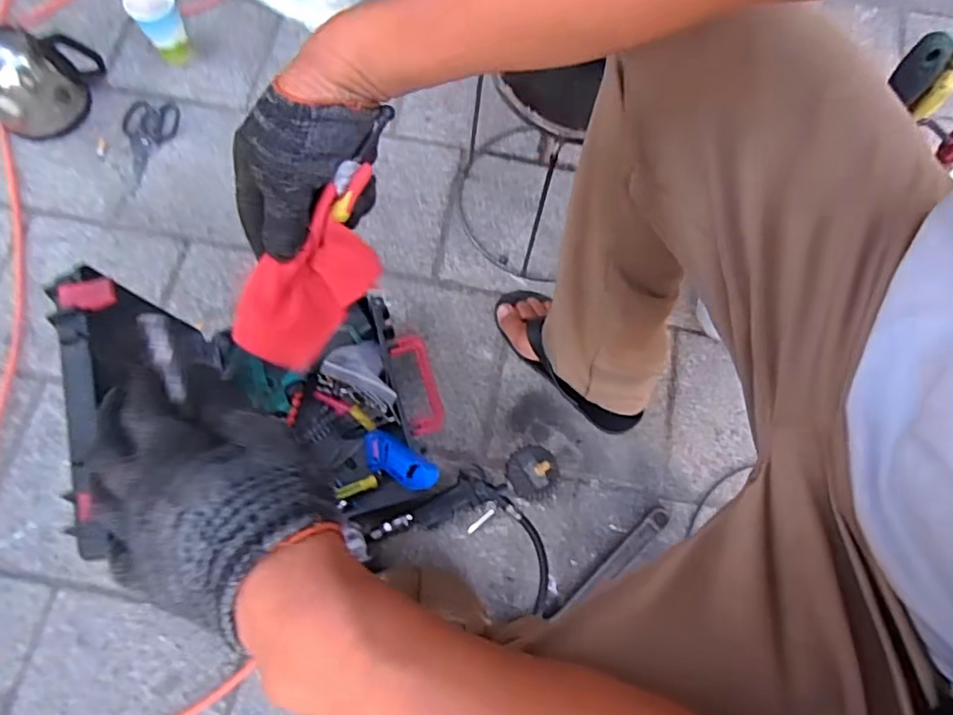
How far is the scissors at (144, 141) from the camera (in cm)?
96.4
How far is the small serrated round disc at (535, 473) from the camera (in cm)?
80.1
